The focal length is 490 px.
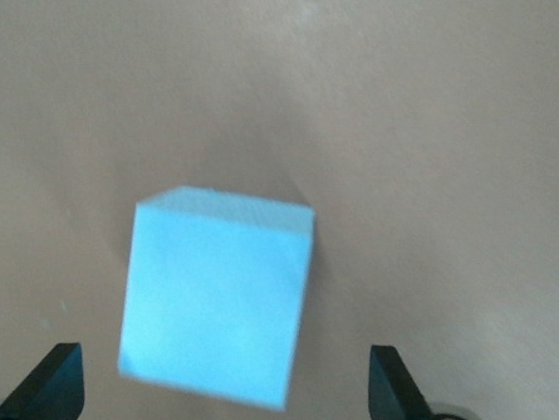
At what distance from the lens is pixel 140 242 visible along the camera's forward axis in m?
0.16

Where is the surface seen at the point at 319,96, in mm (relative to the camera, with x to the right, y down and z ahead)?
(17, -49, 208)

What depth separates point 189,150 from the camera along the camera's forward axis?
0.708 ft

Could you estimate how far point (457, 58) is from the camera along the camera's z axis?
0.20 m

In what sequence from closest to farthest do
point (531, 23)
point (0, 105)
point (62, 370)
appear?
point (62, 370) < point (531, 23) < point (0, 105)

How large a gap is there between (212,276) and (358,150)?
88mm

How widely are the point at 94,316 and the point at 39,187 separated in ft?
0.22

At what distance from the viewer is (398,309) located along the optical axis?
221 mm

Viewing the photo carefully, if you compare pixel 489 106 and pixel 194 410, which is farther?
pixel 194 410

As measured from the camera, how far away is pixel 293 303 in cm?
16.1

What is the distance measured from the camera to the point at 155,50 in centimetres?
20.9

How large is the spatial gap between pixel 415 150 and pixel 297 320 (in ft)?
0.30

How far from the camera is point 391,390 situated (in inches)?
5.02

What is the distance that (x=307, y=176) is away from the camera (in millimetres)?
214

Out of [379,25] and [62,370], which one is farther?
[379,25]

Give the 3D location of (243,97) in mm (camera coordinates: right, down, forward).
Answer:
(-16, -49, 210)

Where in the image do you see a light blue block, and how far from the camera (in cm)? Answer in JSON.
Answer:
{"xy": [217, 293], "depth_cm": 16.3}

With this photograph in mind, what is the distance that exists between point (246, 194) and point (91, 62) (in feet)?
0.30
